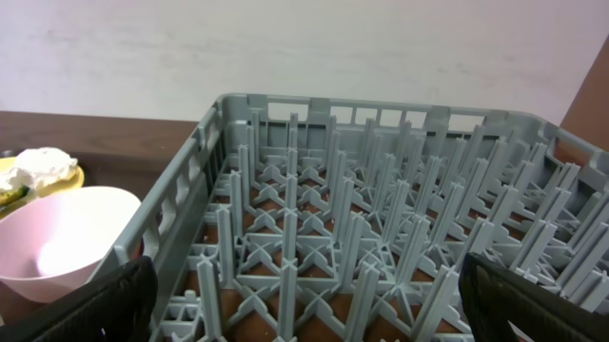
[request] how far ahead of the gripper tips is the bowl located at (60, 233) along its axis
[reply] Roughly 176 millimeters ahead of the tips.
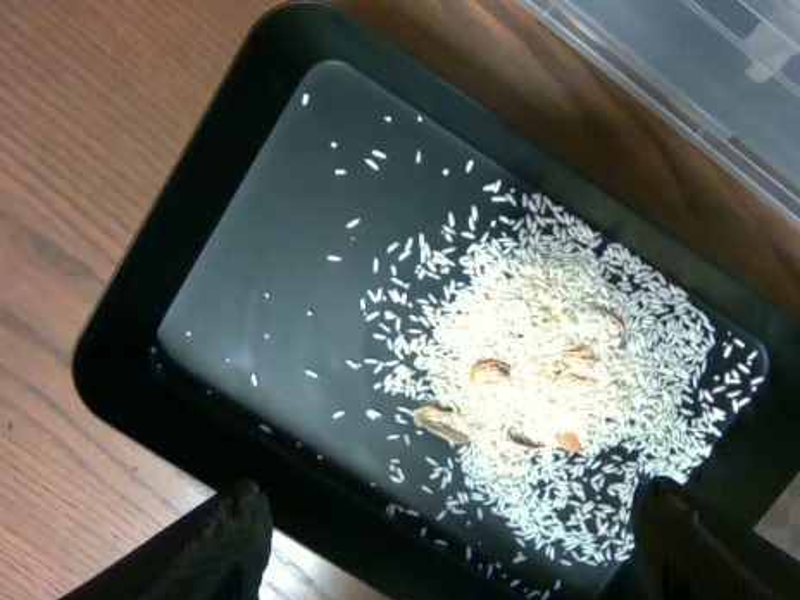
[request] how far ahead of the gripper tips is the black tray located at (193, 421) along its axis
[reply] Roughly 139 millimeters ahead of the tips.
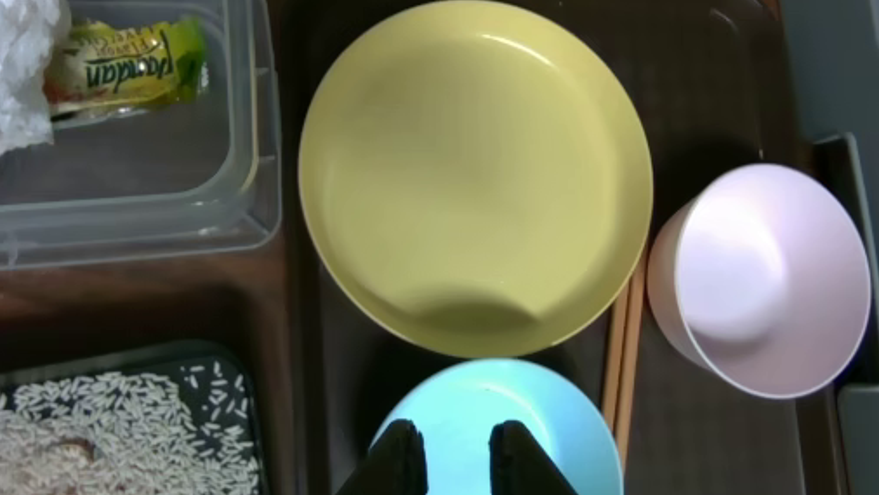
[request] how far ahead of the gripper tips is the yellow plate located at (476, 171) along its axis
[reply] Roughly 222 millimeters ahead of the tips.
